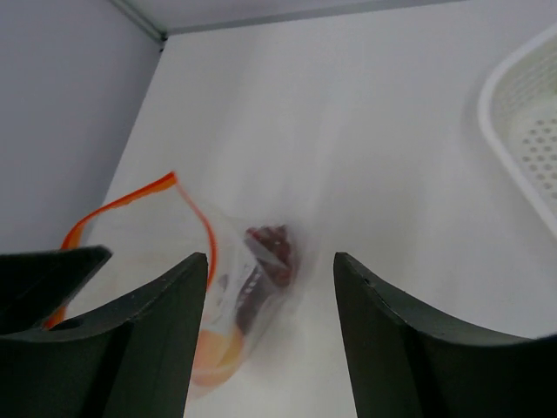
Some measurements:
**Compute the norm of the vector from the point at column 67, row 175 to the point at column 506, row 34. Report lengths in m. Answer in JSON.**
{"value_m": 0.812}

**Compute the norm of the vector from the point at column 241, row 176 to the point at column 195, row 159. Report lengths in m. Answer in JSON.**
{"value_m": 0.118}

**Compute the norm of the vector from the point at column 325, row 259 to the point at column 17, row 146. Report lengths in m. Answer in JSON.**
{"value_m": 0.624}

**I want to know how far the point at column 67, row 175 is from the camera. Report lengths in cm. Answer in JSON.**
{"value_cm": 72.9}

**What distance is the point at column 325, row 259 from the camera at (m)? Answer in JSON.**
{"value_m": 0.447}

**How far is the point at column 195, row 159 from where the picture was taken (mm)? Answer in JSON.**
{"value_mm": 623}

